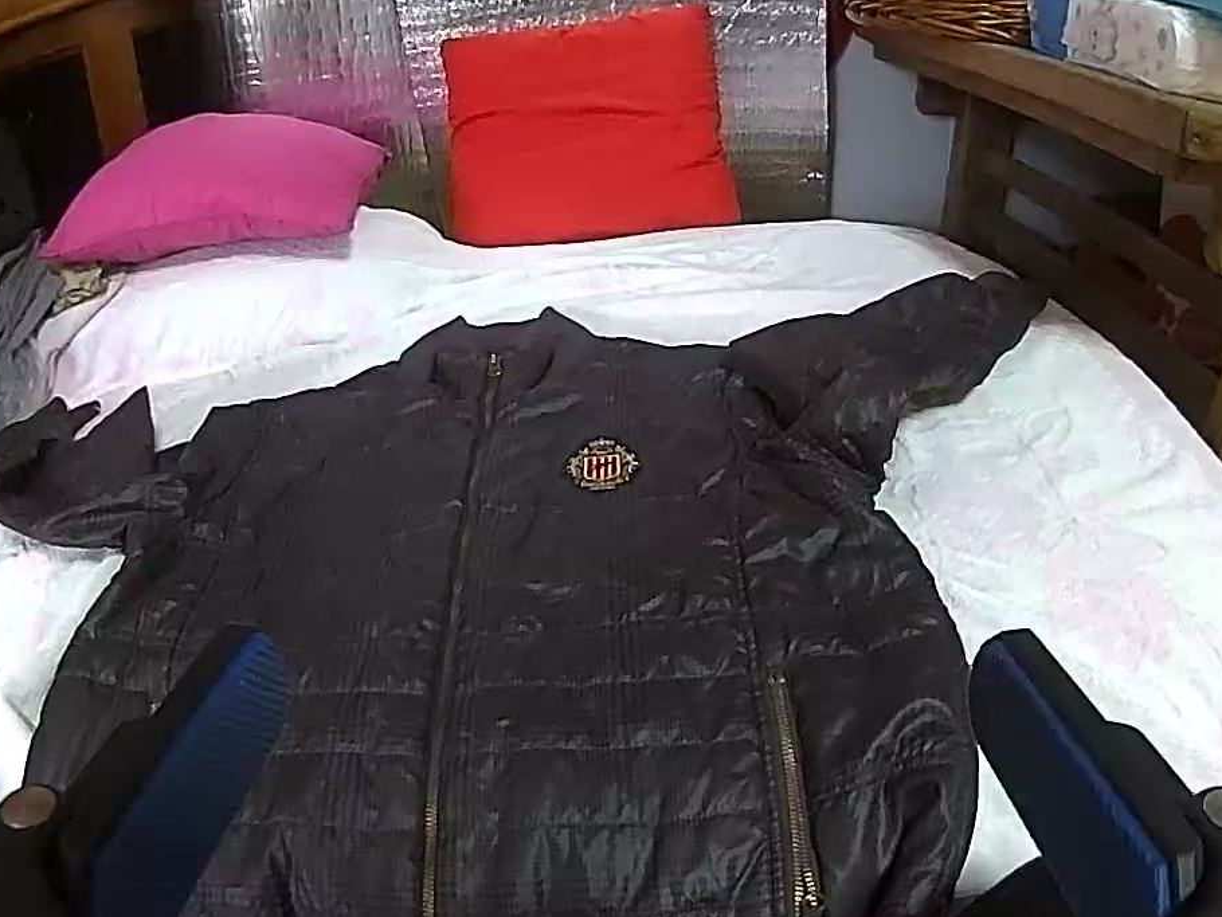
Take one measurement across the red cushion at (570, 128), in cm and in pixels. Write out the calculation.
Real size ≈ 39.9 cm
Edges: (450, 141), (719, 112)
Size in the image = √((719 - 450)² + (141 - 112)²) = 271 px
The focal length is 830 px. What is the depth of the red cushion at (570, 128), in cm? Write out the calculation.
Distance = focal length × real size / size in the image = 830 × 39.9 / 271 = 122.2 cm
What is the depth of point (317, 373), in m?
0.785
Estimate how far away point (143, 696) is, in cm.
39.7
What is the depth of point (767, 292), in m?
0.848
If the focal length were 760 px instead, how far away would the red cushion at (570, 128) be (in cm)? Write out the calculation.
Distance = focal length × real size / size in the image = 760 × 39.9 / 271 = 111.9 cm
